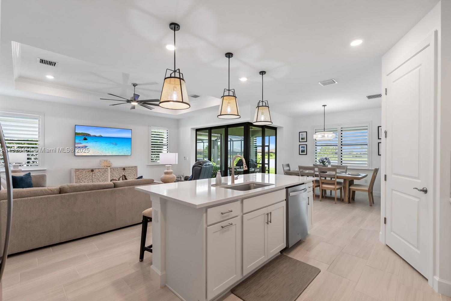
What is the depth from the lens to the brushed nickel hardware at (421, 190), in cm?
213.7
